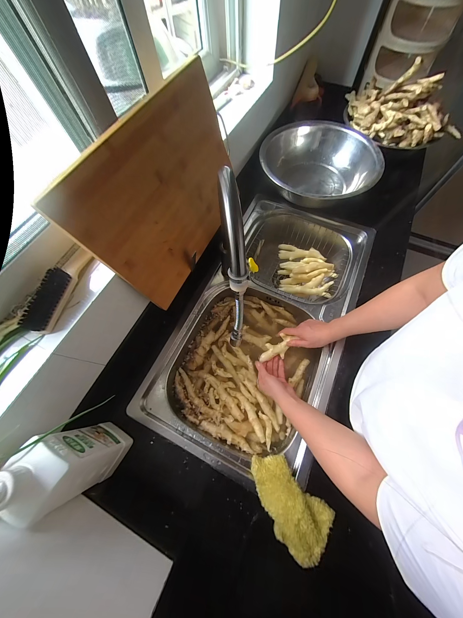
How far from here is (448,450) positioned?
0.197 m

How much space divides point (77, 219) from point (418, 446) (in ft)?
1.640

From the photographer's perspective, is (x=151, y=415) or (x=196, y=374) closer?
(x=151, y=415)

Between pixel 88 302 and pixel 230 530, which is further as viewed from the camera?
pixel 230 530

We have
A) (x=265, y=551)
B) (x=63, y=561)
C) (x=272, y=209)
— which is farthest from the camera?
(x=272, y=209)

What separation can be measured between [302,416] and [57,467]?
39.4 cm

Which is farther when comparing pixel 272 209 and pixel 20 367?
pixel 272 209

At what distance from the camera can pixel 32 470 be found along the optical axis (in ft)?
0.961

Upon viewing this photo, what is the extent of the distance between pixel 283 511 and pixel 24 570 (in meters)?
0.367

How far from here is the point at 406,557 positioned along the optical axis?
22.0 cm

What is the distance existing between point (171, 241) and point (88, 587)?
501mm

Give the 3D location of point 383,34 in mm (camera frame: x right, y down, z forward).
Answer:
(686, -1235, 895)

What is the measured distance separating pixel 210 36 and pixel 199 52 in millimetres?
57

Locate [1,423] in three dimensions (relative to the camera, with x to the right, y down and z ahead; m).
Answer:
(-0.322, 0.158, 0.319)

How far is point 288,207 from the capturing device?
2.370ft

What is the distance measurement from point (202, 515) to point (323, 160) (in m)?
1.121

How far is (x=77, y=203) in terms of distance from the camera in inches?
12.04

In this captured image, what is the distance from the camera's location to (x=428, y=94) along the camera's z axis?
661 mm

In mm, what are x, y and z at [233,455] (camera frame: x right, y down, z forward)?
(6, 317, 487)

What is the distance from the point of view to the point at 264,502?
1.407 feet

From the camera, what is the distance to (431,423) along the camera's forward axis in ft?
0.722

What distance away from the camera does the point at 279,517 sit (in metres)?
0.406

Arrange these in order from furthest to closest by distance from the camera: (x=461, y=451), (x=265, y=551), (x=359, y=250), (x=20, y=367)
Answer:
(x=359, y=250) > (x=265, y=551) > (x=20, y=367) > (x=461, y=451)
